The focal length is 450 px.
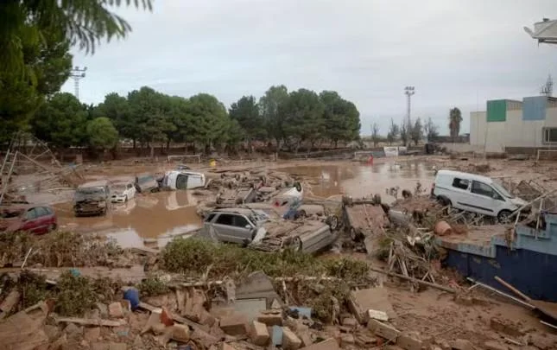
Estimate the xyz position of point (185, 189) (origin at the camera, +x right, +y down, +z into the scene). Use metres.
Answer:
(-7.03, 1.11, 34.28)

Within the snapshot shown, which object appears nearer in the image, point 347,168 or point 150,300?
point 150,300

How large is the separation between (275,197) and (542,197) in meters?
14.5

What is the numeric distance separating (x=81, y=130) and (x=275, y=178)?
31427mm

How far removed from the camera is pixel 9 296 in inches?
286

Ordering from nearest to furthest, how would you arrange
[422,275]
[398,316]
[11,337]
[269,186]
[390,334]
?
[11,337] < [390,334] < [398,316] < [422,275] < [269,186]

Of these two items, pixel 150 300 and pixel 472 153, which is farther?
pixel 472 153

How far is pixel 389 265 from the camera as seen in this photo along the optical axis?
12641 mm

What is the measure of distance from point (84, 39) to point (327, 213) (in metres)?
17.6

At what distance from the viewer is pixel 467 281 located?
40.3ft

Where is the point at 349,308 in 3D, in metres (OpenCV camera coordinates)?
(1.41, 2.66, 9.02)

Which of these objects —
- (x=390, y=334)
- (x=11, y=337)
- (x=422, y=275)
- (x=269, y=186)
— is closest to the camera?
(x=11, y=337)

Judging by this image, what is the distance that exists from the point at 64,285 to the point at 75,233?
5.09m

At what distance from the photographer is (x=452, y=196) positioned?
18.0 m

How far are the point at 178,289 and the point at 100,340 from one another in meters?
2.02

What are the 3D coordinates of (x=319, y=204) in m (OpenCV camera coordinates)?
(2.21, 1.60, 24.77)

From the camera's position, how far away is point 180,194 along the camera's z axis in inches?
1291

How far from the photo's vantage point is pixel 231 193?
1102 inches

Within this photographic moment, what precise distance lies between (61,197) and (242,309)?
2504 cm

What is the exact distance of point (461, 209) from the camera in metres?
17.7

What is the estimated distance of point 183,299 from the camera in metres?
8.20

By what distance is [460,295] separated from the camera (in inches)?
425

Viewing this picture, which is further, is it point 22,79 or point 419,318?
point 419,318
